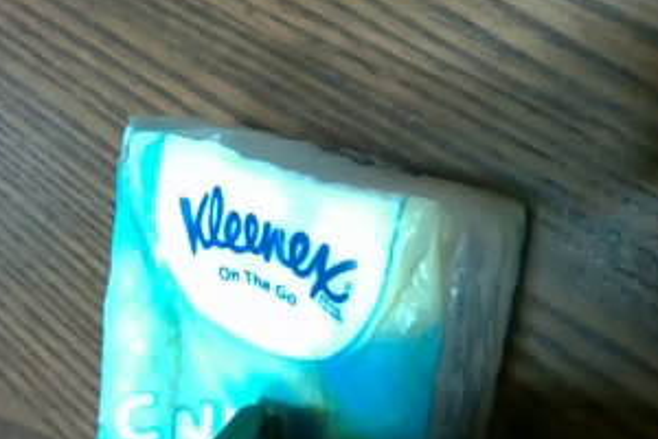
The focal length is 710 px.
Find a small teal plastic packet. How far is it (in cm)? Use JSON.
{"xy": [314, 273], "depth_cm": 8.3}
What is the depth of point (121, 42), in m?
0.129
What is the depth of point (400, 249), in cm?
7.9
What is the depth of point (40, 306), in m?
0.141
